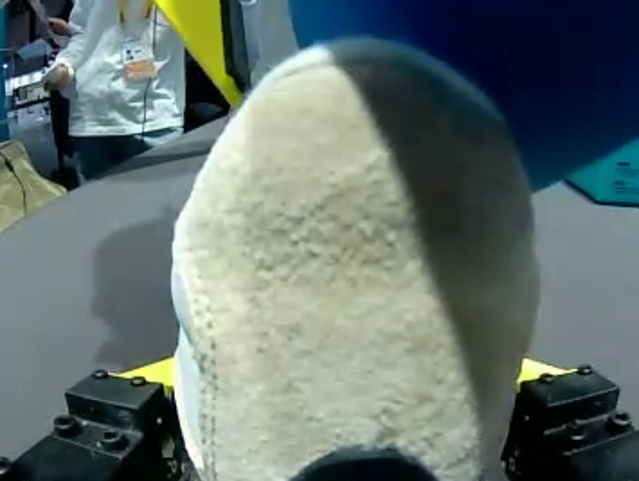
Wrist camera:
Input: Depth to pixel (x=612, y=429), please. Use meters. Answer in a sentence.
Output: Pixel (x=612, y=429) sits 0.055 m from the camera.
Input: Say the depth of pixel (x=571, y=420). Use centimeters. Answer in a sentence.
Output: Seen from the camera, pixel (x=571, y=420) lies at a depth of 6.2 cm.
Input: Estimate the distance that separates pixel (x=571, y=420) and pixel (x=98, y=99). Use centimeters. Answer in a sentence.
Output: The estimated distance from pixel (x=98, y=99) to pixel (x=571, y=420) is 118.8 cm.
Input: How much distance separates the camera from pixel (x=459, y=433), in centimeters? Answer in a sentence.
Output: The z-distance from the camera to pixel (x=459, y=433) is 4.7 cm.
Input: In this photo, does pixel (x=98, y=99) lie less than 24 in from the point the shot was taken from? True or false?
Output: false
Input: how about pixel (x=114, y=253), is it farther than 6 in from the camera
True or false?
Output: true
